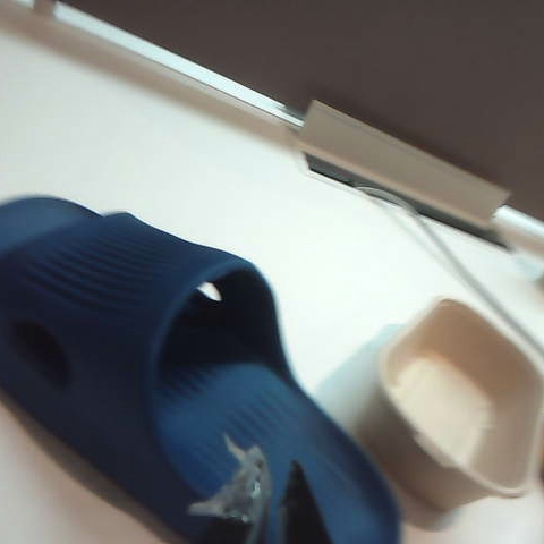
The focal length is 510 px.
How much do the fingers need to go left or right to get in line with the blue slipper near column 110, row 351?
left 7.6 centimetres
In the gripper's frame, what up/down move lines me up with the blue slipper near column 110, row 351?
down 4.6 centimetres
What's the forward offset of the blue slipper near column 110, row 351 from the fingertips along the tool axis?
9.7 centimetres
